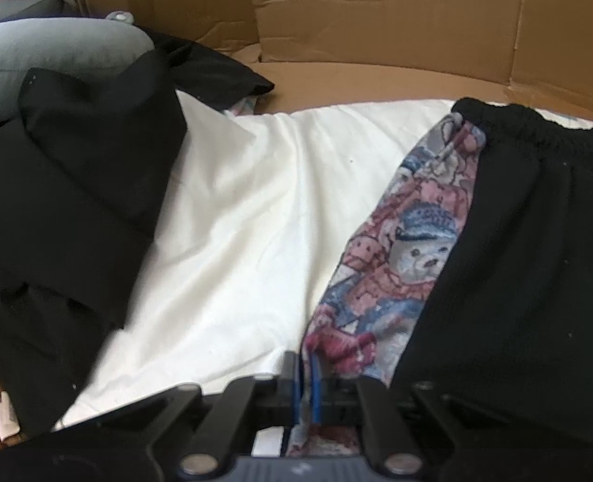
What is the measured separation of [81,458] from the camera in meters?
0.05

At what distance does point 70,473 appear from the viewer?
43 millimetres

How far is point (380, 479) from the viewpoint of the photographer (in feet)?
0.16

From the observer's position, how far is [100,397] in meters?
0.14

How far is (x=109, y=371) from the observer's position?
0.14 meters

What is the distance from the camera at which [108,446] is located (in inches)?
2.13

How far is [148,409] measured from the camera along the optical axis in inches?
3.00

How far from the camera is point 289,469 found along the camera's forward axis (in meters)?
0.05

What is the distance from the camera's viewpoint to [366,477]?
0.163ft
